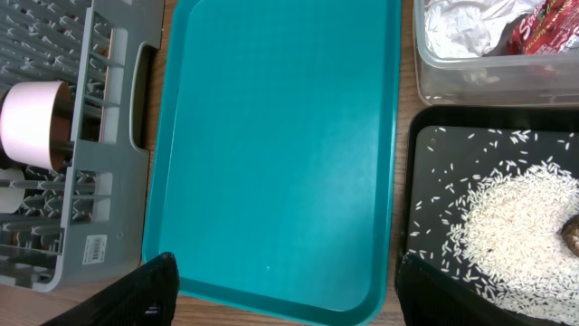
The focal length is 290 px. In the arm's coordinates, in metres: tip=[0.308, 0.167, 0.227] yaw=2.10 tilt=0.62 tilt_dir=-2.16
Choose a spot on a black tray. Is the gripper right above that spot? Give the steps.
Black tray: pixel (549, 119)
Spot straight below the gripper: (352, 218)
Gap right in the picture ~ 0.178 m
Gap up in the picture ~ 0.094 m
Picture right, in the arm's axes = (cos(yaw), sin(yaw)) = (cos(2.10), sin(2.10)) = (-0.505, 0.863)
Picture up, in the arm's axes = (-sin(yaw), cos(yaw)) = (-0.863, -0.505)
Move = gap right * picture right + gap up * picture up = 0.178 * (-0.505, 0.863) + 0.094 * (-0.863, -0.505) = (-0.171, 0.106) m
Target = tip + move = (0.308, 0.167) + (-0.171, 0.106) = (0.137, 0.273) m
Length of the move = sqrt((-0.171)**2 + 0.106**2) = 0.201 m
Lined up (within 0.02 m)? 0.201 >= 0.02, so no
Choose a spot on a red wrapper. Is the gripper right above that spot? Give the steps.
Red wrapper: pixel (545, 34)
Spot straight below the gripper: (352, 218)
Gap right in the picture ~ 0.179 m
Gap up in the picture ~ 0.172 m
Picture right, in the arm's axes = (cos(yaw), sin(yaw)) = (cos(2.10), sin(2.10)) = (-0.505, 0.863)
Picture up, in the arm's axes = (-sin(yaw), cos(yaw)) = (-0.863, -0.505)
Move = gap right * picture right + gap up * picture up = 0.179 * (-0.505, 0.863) + 0.172 * (-0.863, -0.505) = (-0.239, 0.068) m
Target = tip + move = (0.308, 0.167) + (-0.239, 0.068) = (0.069, 0.235) m
Length of the move = sqrt((-0.239)**2 + 0.068**2) = 0.248 m
Lined up (within 0.02 m)? 0.248 >= 0.02, so no
